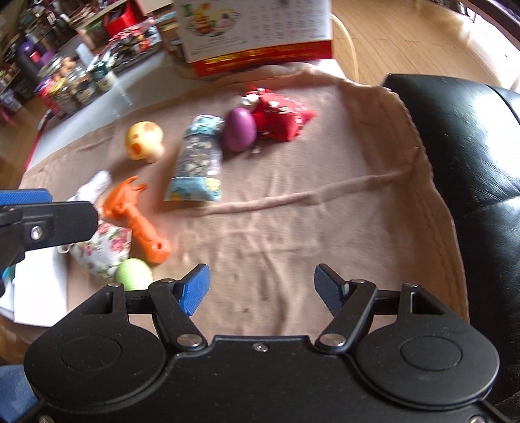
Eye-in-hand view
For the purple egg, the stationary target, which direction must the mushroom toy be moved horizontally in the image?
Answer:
right
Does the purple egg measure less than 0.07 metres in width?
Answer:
Yes
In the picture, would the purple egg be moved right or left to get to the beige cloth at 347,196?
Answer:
right
